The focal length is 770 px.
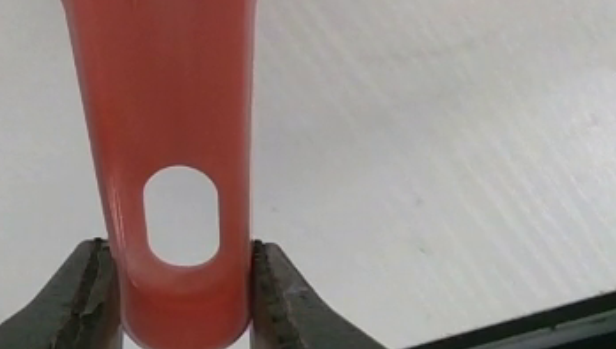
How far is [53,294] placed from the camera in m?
0.106

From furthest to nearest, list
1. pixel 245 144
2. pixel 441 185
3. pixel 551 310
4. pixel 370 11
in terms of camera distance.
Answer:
1. pixel 551 310
2. pixel 441 185
3. pixel 370 11
4. pixel 245 144

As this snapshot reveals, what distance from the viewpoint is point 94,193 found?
26.0 centimetres

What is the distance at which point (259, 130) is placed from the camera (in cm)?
23.5

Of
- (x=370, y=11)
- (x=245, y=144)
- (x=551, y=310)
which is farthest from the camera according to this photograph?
(x=551, y=310)

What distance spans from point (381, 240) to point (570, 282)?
0.206 feet

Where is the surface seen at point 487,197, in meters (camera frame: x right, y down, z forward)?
(0.053, 0.007, 0.245)

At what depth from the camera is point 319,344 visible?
9.3 centimetres

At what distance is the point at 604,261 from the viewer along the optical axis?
0.843 ft

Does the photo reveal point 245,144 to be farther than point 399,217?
No

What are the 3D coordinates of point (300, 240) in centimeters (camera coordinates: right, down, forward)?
(-0.4, 2.2, 26.5)

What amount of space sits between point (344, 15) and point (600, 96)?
0.072 meters

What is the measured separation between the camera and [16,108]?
0.785 ft

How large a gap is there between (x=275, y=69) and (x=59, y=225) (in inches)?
4.26

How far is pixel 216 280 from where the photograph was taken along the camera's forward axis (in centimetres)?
12.9

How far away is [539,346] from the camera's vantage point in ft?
0.966

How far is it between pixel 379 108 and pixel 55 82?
0.324 ft

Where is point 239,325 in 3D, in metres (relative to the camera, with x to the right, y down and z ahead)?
(-0.012, 0.026, 0.134)

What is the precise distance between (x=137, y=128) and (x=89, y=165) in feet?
0.486

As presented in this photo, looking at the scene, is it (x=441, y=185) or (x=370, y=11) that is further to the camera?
(x=441, y=185)

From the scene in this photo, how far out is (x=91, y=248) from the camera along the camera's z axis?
131mm

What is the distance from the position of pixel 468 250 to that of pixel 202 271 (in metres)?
0.148
